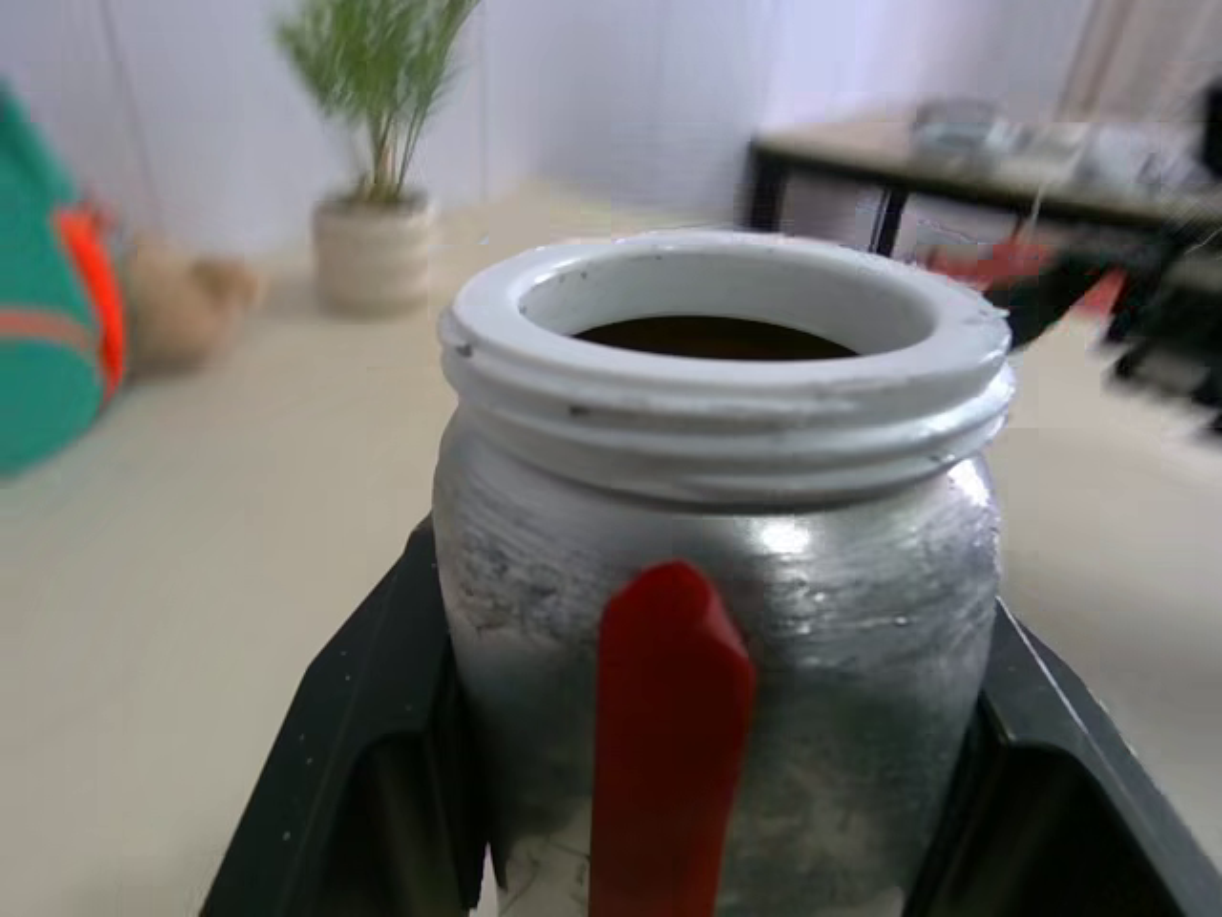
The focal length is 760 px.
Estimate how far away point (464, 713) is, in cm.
6.4
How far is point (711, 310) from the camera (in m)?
0.075
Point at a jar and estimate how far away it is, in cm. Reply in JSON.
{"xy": [821, 486], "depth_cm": 5.3}
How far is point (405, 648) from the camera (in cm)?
6.4
